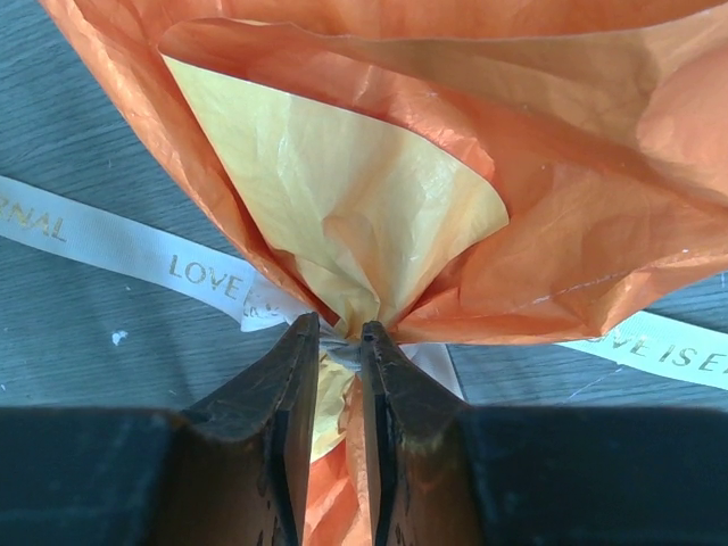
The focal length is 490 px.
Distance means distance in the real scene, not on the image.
point <360, 170> ↔ point <719, 282> distance - 5.7 inches
point <418, 104> → point <673, 316> length - 5.3 inches
point <43, 298> camera distance - 9.1 inches
point <418, 104> z-depth - 5.3 inches
farther from viewpoint point <360, 170> vs point <719, 282> - Point <719, 282>
more distant of point <457, 121> / point <673, 316> - Point <673, 316>
